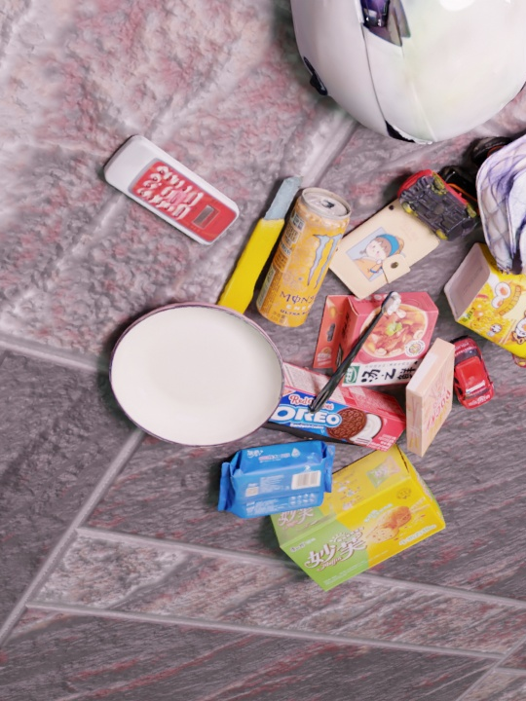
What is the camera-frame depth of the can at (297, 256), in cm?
94.7
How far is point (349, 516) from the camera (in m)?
1.24
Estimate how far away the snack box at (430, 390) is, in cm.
112.3
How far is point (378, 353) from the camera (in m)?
1.04
